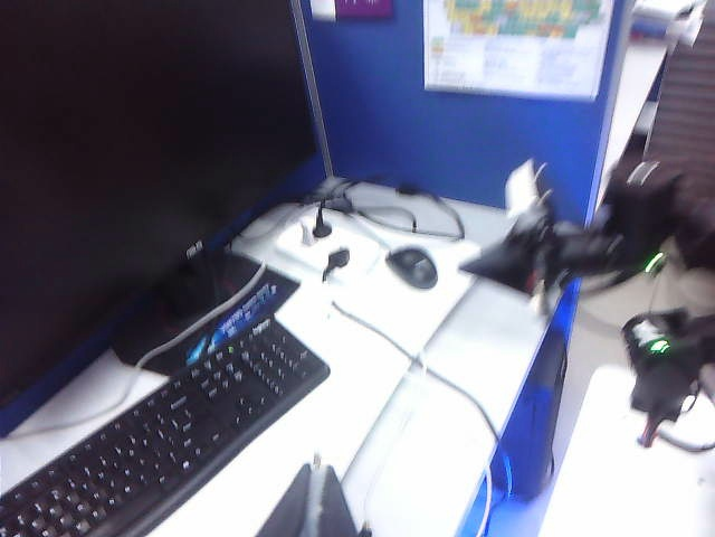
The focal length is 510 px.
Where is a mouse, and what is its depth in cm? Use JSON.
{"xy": [412, 265], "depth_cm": 79.9}
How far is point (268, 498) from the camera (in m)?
0.58
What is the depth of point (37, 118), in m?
0.50
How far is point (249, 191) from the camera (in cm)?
78.2
